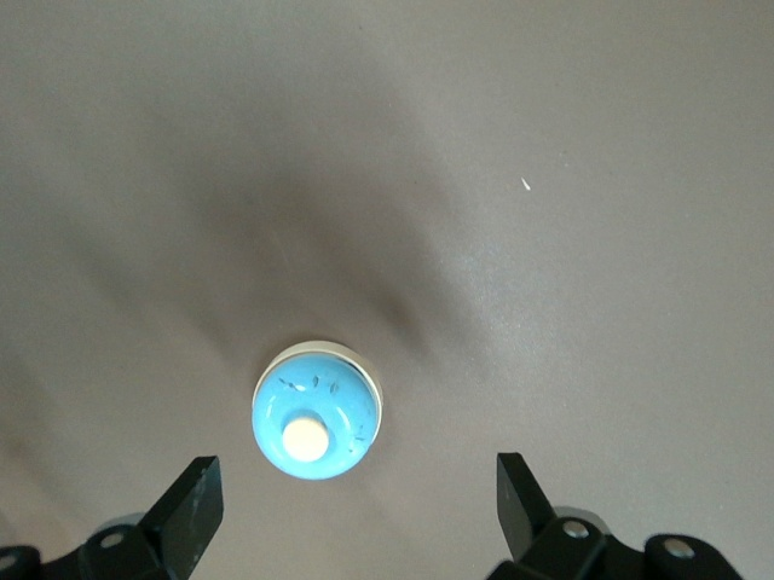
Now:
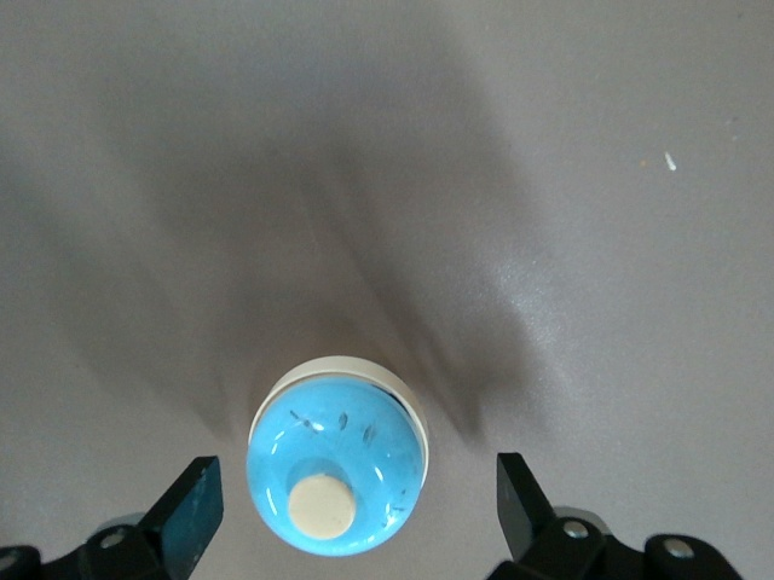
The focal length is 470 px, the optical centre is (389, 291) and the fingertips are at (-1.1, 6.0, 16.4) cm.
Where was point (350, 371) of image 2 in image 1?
[319, 349]
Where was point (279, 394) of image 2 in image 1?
[271, 370]
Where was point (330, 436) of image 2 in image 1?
[307, 392]
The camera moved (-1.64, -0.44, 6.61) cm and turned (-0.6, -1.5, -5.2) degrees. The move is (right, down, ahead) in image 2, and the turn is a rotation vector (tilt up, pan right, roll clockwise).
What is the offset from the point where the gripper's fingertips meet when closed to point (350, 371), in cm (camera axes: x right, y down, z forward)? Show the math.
In image 1: (319, 349)
Lens distortion: small
With the camera's turn undone = (319, 349) rotated by (0.6, 1.5, 5.2) degrees = (327, 338)
Disparity in y = 338 - 371 = -33 px
Pixels from centre = 338 - 291 = 47 px
Depth = (focal length · move down - pixels from centre · move ahead) / disparity = (470 · (-0.44) - 47 · 6.61) / (-33) = (-206.8 - 310.67) / (-33) = -517.47 / (-33) = 15.7 cm
Right of the camera = (x - centre x) · depth / focal length = (350 - 389) · 15.7 / 470 = -1.3 cm
Down from the camera = (y - centre y) · depth / focal length = (371 - 291) · 15.7 / 470 = 2.7 cm
From the fingertips = (right, down, depth) - fingertips = (-1.3, 2.7, 15.7) - (-1.1, 6.0, 16.4) = (-0.2, -3.3, -0.7) cm
Would the fingertips close on that exact spot? no
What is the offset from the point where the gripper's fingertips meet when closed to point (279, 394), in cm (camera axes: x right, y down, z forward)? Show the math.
In image 1: (271, 370)
Lens distortion: small
With the camera's turn undone = (271, 370) rotated by (0.6, 1.5, 5.2) degrees = (278, 354)
Disparity in y = 354 - 394 = -40 px
Pixels from centre = 354 - 291 = 63 px
Depth = (focal length · move down - pixels from centre · move ahead) / disparity = (470 · (-0.44) - 63 · 6.61) / (-40) = (-206.8 - 416.43) / (-40) = -623.23 / (-40) = 15.6 cm
Right of the camera = (x - centre x) · depth / focal length = (279 - 389) · 15.6 / 470 = -3.7 cm
Down from the camera = (y - centre y) · depth / focal length = (394 - 291) · 15.6 / 470 = 3.4 cm
From the fingertips = (right, down, depth) - fingertips = (-3.7, 3.4, 15.6) - (-1.1, 6.0, 16.4) = (-2.6, -2.6, -0.8) cm
Would the fingertips close on that exact spot? no
